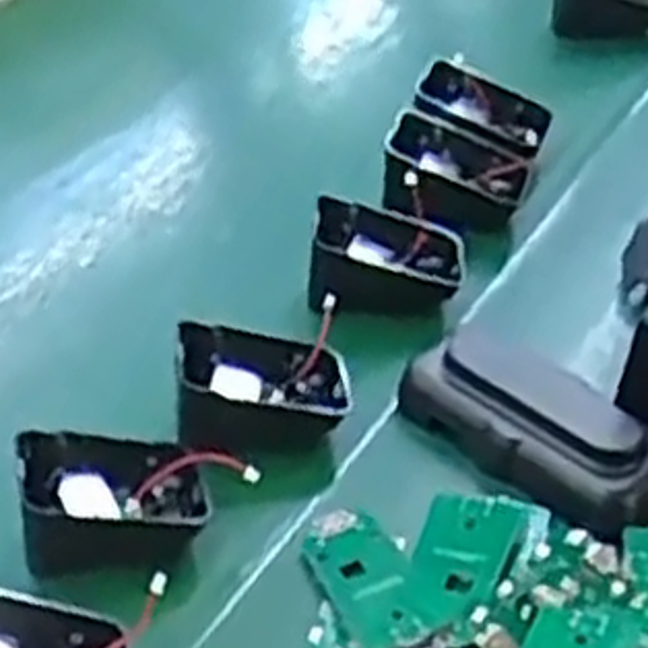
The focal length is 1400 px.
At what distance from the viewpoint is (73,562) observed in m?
0.489

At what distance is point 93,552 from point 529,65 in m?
0.501

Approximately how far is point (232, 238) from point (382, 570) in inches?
10.25

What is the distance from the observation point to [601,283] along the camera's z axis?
2.176 feet

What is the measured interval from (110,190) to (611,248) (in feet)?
0.812

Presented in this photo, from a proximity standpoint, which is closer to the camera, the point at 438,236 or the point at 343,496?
the point at 343,496

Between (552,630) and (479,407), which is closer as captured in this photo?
(552,630)

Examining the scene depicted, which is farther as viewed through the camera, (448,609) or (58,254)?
(58,254)

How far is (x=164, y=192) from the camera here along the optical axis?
0.706 meters

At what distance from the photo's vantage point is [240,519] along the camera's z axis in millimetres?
522

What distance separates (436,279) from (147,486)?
0.180 metres

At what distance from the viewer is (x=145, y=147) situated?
0.742 meters

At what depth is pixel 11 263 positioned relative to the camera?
0.657 metres

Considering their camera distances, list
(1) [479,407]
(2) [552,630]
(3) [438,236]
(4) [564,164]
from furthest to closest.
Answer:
(4) [564,164]
(3) [438,236]
(1) [479,407]
(2) [552,630]

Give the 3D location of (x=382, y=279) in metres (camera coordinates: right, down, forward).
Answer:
(0.025, -0.020, 0.615)

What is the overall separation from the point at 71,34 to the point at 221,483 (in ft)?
1.759

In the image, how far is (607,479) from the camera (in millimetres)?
518

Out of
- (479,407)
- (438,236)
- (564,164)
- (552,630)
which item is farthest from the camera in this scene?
(564,164)

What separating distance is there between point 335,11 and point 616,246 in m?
0.305

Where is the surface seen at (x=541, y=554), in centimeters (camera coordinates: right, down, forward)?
(7.3, 7.7, 49.2)

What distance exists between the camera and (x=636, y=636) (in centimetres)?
46.8

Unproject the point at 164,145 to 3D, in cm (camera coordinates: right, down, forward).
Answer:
(-8.6, -9.6, 74.6)

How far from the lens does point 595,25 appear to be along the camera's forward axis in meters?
0.851
